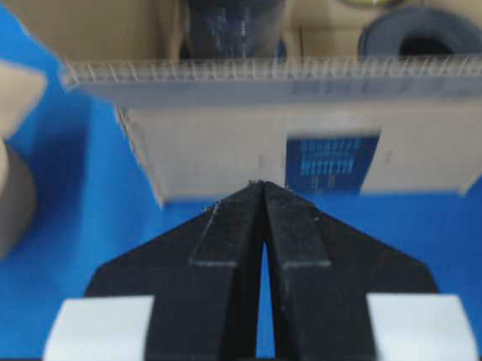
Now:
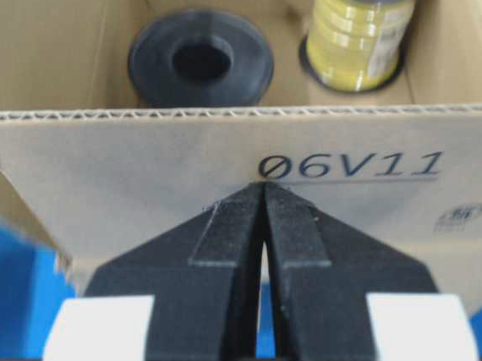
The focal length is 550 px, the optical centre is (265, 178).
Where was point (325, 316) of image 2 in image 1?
on the gripper
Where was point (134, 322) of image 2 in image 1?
on the gripper
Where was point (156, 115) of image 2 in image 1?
moved
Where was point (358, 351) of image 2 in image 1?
on the gripper
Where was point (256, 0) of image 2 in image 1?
out of view
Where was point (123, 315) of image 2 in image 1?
on the gripper
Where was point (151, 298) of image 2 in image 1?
on the gripper
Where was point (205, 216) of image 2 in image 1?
on the gripper
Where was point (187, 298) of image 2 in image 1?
on the gripper
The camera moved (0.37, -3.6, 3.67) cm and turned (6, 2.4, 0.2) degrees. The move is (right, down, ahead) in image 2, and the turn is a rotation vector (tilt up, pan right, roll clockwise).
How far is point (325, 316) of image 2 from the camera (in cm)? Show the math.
Match in image 1: it moves with the camera, so can't triangulate
Depth ≈ 8.1 cm
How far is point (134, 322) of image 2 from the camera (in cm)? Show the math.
Match in image 1: it moves with the camera, so can't triangulate
Depth ≈ 8.0 cm
